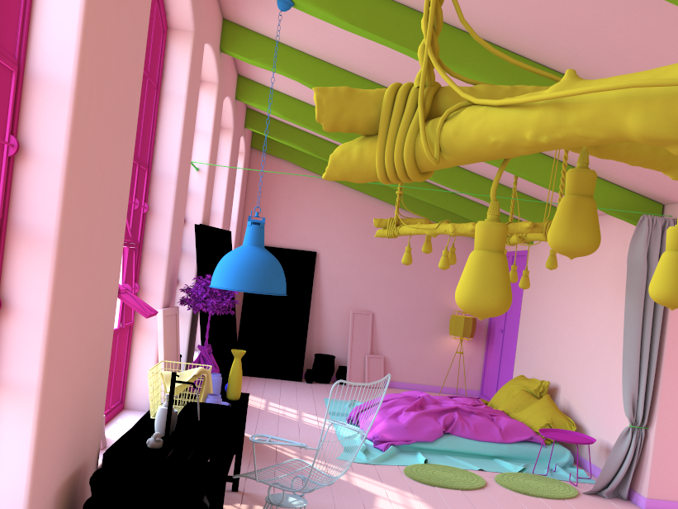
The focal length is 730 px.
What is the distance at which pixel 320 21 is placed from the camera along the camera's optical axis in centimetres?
601

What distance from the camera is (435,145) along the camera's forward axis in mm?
1318

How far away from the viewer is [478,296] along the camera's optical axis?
49.9 inches

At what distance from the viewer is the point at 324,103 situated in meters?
1.44

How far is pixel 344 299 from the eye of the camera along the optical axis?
12.7 meters

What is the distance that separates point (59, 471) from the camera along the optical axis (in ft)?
10.3

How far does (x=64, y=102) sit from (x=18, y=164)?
29 centimetres

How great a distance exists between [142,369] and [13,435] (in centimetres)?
260

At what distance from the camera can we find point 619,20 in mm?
4076

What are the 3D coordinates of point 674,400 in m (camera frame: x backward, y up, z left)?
(-6.85, -1.38, -3.17)

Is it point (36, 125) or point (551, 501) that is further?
point (551, 501)

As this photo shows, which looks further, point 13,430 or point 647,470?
point 647,470

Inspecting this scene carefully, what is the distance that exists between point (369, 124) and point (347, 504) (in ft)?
16.7

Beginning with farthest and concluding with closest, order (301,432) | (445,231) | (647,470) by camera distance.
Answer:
1. (301,432)
2. (647,470)
3. (445,231)

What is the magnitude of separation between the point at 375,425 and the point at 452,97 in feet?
24.5

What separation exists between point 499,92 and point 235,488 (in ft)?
17.0

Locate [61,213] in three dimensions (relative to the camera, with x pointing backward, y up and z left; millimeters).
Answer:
(-2827, 156, 1064)

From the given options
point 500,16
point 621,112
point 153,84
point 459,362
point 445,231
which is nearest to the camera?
point 621,112

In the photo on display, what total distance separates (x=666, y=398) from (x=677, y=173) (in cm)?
599

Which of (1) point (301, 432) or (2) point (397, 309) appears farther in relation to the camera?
(2) point (397, 309)

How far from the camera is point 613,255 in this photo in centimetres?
824

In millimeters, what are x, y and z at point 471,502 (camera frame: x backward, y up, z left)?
(-6416, -2205, -1182)

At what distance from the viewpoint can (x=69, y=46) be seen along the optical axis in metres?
2.84
